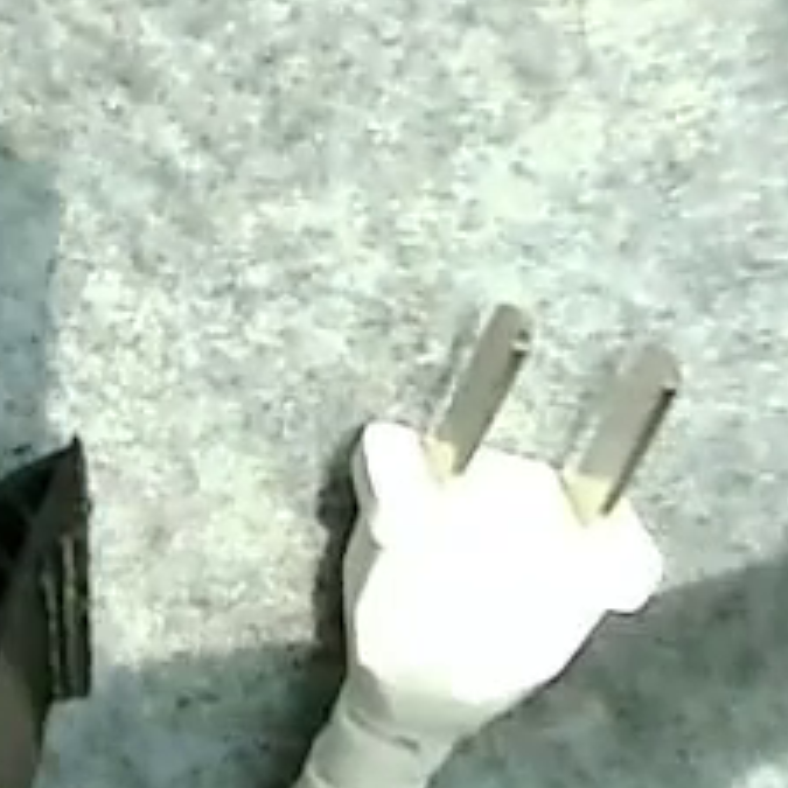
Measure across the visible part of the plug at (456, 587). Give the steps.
Physical size ≈ 2.3 cm
Endpoints: (344, 566), (605, 616)
Apparent size = √((605 - 344)² + (616 - 566)²) = 266 px
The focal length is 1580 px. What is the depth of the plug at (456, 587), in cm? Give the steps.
Distance = focal length · physical size / apparent size = 1580 · 2.3 / 266 = 13.7 cm
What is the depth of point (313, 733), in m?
0.142
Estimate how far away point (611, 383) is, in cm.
12.7
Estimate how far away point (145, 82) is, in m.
0.117
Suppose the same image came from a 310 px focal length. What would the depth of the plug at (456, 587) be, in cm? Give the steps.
Distance = focal length · physical size / apparent size = 310 · 2.3 / 266 = 2.7 cm
